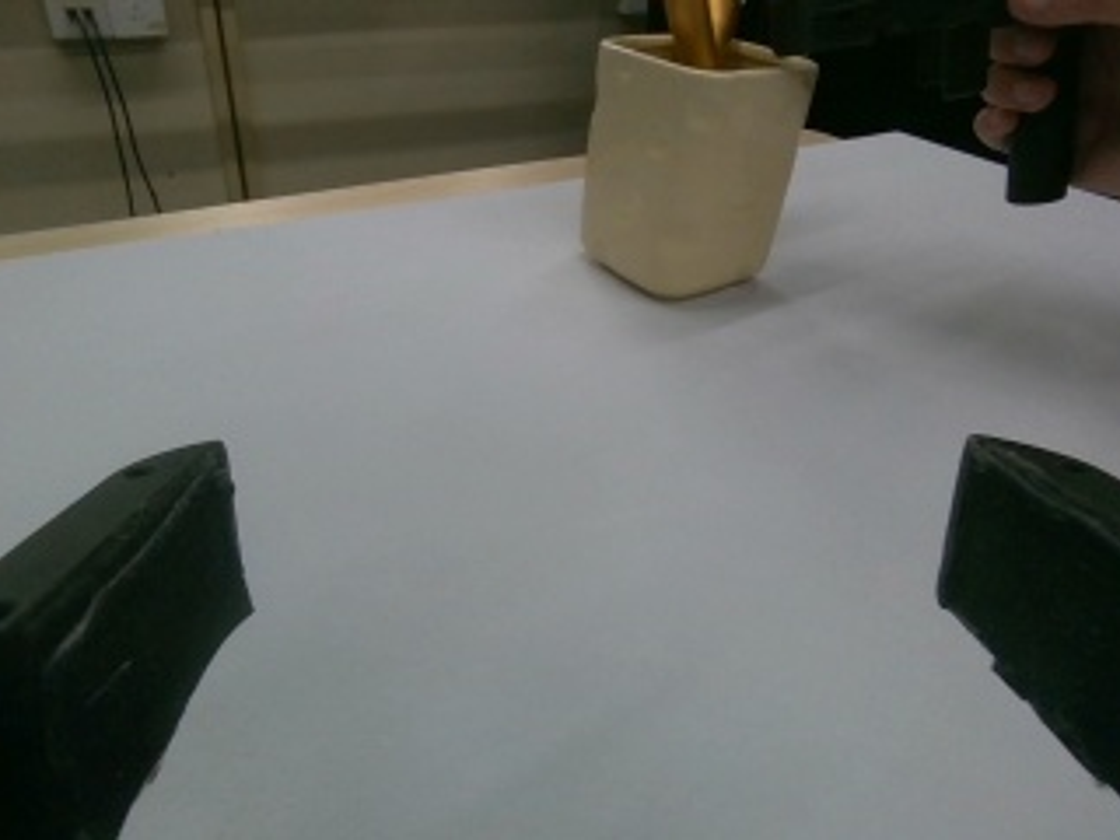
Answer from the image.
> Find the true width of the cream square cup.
about 9.5 centimetres
